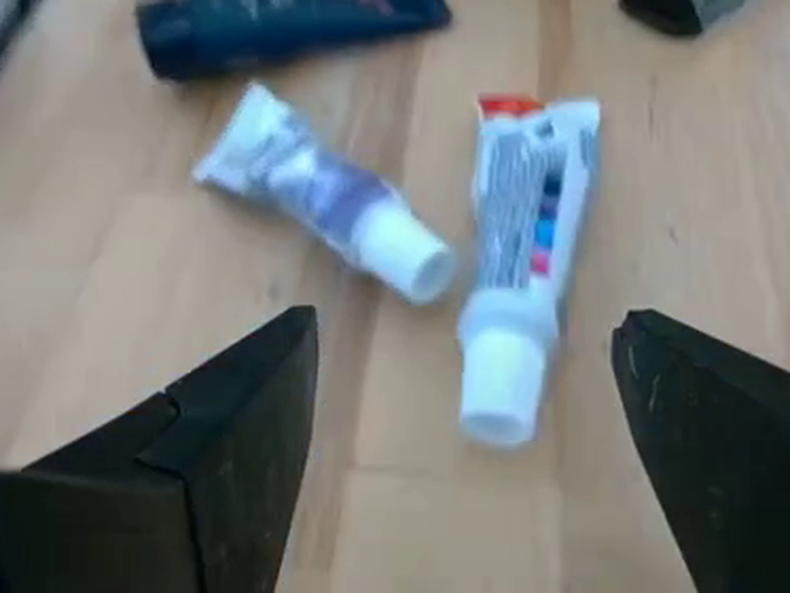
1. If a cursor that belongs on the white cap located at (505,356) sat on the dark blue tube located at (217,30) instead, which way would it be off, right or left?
left
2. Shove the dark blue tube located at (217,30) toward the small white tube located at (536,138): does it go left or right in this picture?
right
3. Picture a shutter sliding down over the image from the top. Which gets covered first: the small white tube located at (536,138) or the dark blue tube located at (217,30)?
the dark blue tube
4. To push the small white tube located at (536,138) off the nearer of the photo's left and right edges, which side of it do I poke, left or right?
left
